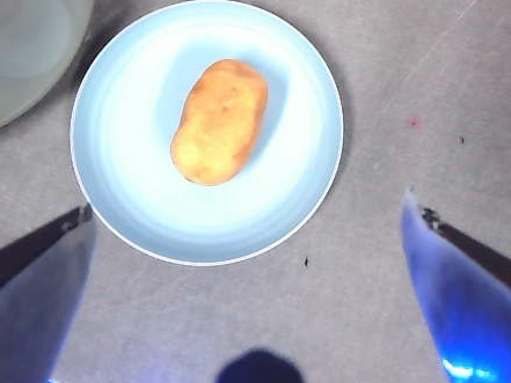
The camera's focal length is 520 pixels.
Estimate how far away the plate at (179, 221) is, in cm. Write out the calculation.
Physical size ≈ 20.0 cm
Edges: (71, 132), (342, 132)
Size in pixels = 342 - 71 = 271 px
Depth = focal length * physical size / size in pixels = 520 * 20.0 / 271 = 38.4 cm
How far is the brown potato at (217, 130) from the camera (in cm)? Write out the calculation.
Physical size ≈ 9.1 cm
Edges: (200, 183), (240, 62)
Size in pixels = sqrt((240 - 200)^2 + (183 - 62)^2) = 127 px
Depth = focal length * physical size / size in pixels = 520 * 9.1 / 127 = 37.3 cm
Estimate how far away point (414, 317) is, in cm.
37.1
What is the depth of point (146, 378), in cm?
36.8
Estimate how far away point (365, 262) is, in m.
0.381
